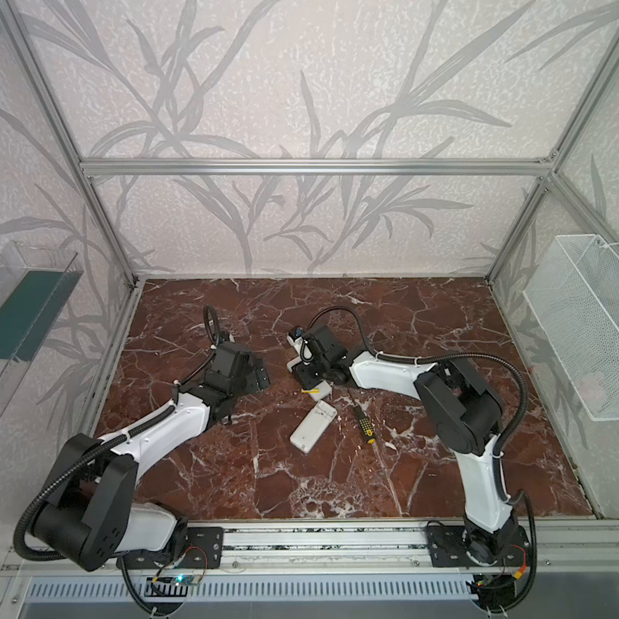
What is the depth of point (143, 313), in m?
1.163
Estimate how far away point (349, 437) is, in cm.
90.8
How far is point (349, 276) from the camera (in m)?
1.277
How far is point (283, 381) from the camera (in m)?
1.003
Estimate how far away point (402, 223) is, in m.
1.147
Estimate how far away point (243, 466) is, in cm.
86.5
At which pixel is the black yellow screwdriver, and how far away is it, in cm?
(368, 428), 89.6 cm
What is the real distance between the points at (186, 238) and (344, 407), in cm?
69.2
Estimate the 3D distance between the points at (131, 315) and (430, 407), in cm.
94.7
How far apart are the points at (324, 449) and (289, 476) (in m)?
0.101
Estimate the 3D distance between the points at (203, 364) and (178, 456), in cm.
30.8
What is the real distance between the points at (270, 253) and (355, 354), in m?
0.583
